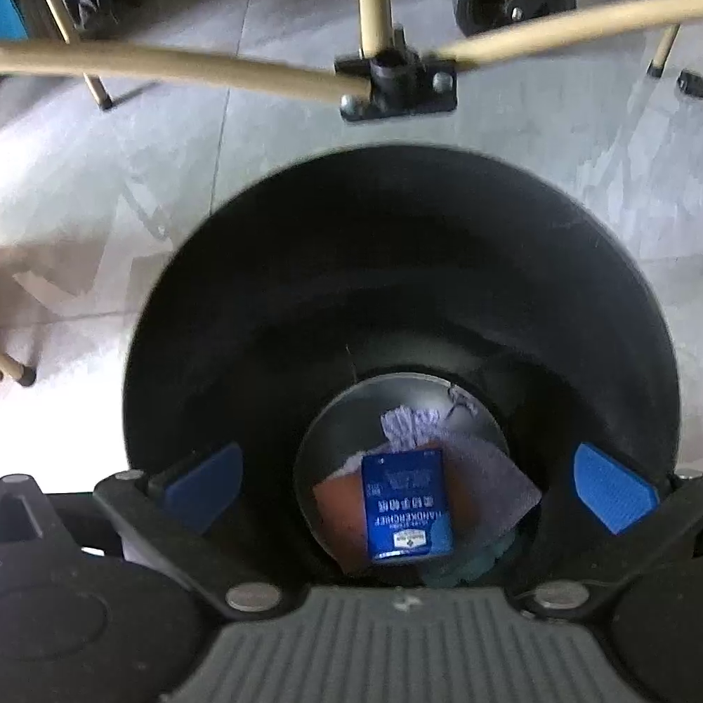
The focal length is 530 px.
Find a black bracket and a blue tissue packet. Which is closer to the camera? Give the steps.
Black bracket: pixel (399, 85), depth ≈ 19.7 cm
Blue tissue packet: pixel (406, 504), depth ≈ 32.5 cm
Compare the depths: 19.7 < 32.5
Closer to the camera: black bracket
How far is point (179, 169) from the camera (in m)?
0.588
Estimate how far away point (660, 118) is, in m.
0.635
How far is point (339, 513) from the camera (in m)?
0.367
